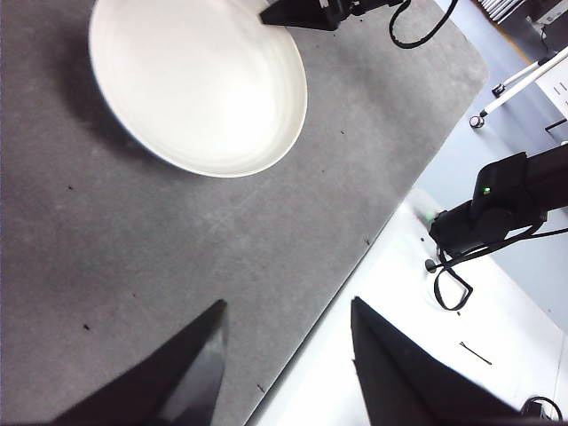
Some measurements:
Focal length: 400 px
Laterally, the white plate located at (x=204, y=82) lies away from the gripper tips by 10.0 centimeters left.
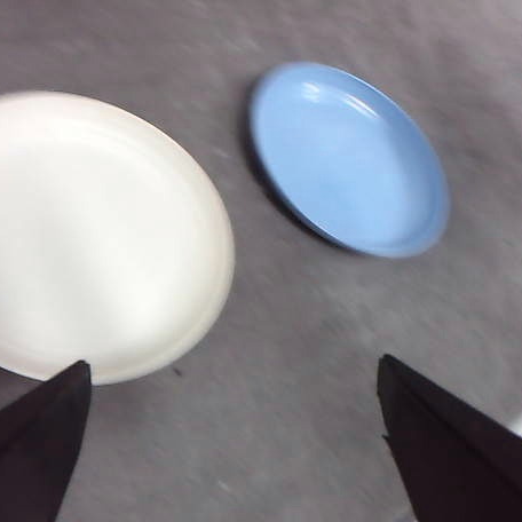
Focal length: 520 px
Laterally, the white plate located at (x=63, y=236) lies away from the gripper tips by 11.8 centimeters left.
